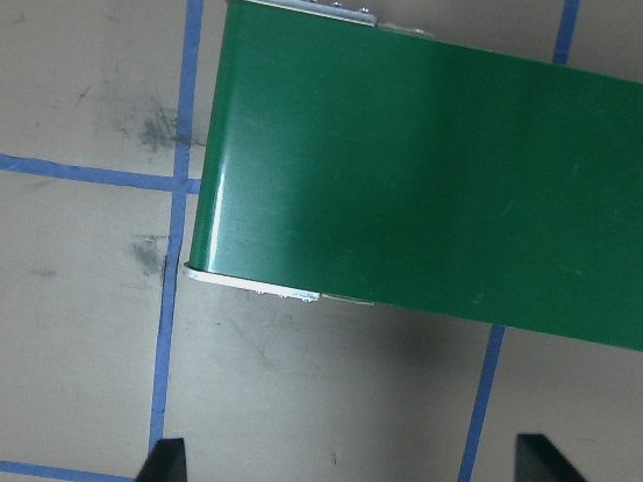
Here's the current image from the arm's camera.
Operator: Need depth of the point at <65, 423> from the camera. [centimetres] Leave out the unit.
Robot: 40.3
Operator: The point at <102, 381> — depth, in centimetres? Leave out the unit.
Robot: 39.8
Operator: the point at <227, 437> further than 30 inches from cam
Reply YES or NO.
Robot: NO
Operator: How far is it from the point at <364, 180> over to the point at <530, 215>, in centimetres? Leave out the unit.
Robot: 9.7
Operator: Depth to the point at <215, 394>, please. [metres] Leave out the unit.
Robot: 0.402
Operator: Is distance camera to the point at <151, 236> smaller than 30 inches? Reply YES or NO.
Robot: YES
